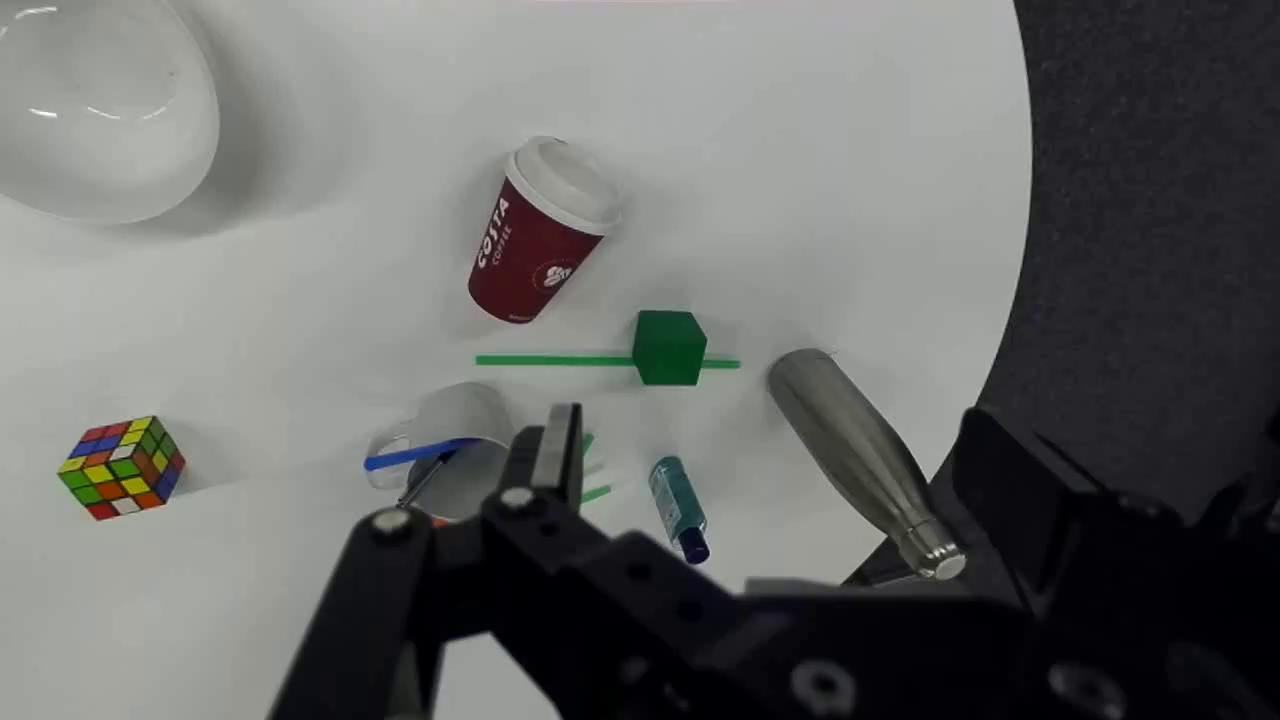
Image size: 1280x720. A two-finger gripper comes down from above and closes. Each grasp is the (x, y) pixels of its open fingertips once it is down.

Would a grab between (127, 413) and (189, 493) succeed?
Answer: Yes

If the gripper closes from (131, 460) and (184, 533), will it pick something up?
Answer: No

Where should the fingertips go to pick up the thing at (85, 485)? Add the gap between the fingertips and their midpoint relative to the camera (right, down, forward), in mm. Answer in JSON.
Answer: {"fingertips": [[60, 456], [190, 473]], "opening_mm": 89, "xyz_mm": [-406, 86, 554]}

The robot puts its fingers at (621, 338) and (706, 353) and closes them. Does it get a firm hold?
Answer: Yes

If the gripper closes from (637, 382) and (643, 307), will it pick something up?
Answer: Yes

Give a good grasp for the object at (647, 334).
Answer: [[633, 376], [699, 309]]

